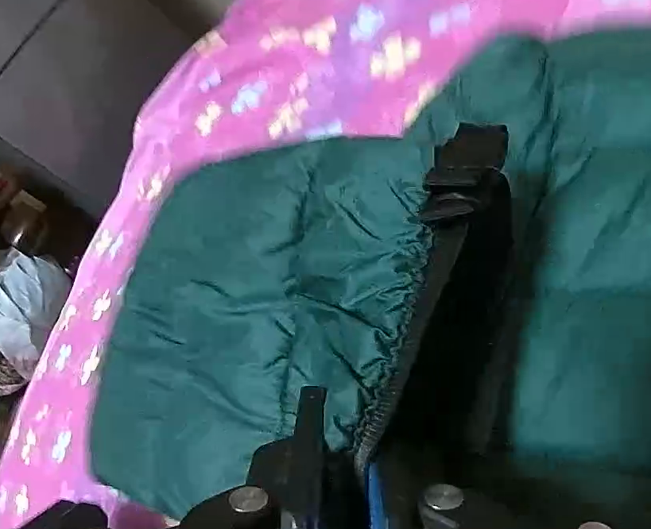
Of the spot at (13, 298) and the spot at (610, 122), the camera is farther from the spot at (13, 298).
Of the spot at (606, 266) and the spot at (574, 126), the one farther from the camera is the spot at (574, 126).
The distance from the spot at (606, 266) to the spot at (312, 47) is sixteen inches.
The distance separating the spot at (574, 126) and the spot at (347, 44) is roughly twelve inches.
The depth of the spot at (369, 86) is thirteen inches.
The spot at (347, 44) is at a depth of sixteen inches.
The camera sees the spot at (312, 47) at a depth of seventeen inches.
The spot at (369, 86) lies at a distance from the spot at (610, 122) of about nine inches.
